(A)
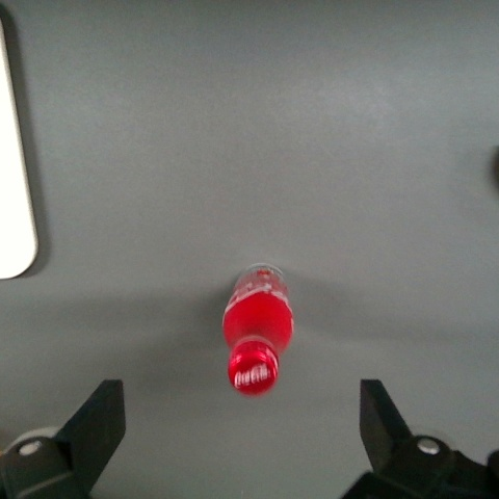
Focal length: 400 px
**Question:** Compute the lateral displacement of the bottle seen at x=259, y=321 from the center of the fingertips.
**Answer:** 7 mm to the right.

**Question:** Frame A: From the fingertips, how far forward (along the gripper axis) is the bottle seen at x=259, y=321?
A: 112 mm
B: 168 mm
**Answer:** A

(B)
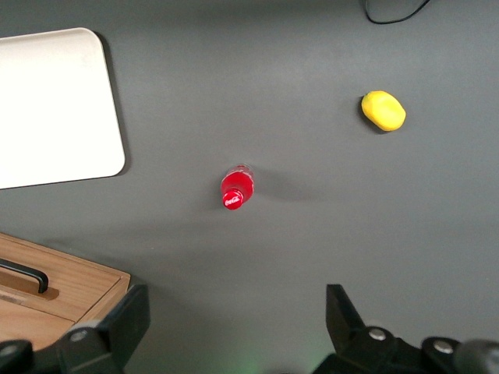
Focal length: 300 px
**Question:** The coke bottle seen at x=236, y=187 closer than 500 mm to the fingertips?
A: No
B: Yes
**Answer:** B

